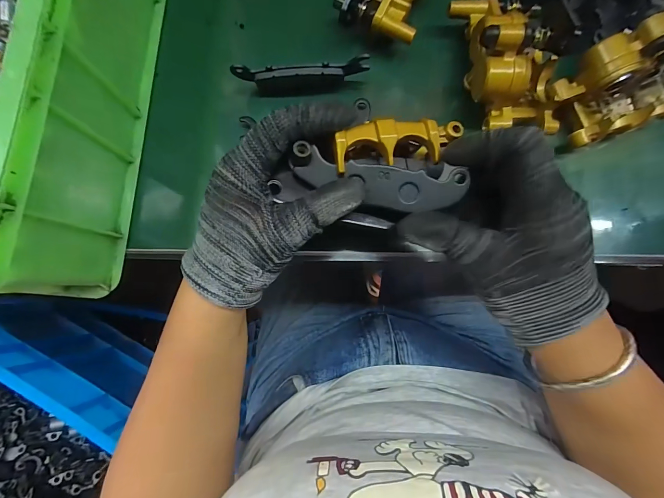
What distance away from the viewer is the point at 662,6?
10.31 inches

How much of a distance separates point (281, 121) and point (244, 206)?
2.08 inches

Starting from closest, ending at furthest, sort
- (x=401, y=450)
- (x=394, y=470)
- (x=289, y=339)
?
(x=394, y=470) → (x=401, y=450) → (x=289, y=339)

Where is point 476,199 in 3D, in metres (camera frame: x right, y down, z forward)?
(0.094, -0.032, 0.210)

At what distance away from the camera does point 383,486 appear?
0.514 feet

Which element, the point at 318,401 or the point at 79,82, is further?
the point at 318,401

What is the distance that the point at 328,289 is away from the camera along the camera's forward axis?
1.461 feet

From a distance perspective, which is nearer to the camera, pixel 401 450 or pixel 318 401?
pixel 401 450

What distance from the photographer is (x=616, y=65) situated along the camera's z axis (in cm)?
22.5

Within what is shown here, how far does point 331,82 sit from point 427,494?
289mm

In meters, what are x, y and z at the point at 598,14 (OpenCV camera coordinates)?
(0.220, -0.193, 0.265)

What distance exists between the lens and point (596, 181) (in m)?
0.263

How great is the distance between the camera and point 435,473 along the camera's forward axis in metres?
0.164

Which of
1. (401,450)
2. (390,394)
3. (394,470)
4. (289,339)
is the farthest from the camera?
(289,339)

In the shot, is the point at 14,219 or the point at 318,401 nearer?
the point at 14,219

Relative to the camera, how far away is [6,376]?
0.423 meters

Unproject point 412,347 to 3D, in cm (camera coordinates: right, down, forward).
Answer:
(7.9, 9.7, 31.8)

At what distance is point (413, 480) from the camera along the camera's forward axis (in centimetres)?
16.0

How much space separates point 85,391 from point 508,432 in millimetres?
539

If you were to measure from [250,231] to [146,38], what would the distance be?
217 millimetres

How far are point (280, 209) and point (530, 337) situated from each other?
16.6 centimetres

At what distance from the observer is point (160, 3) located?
0.922 feet

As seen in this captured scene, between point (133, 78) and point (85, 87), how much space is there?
0.060 meters
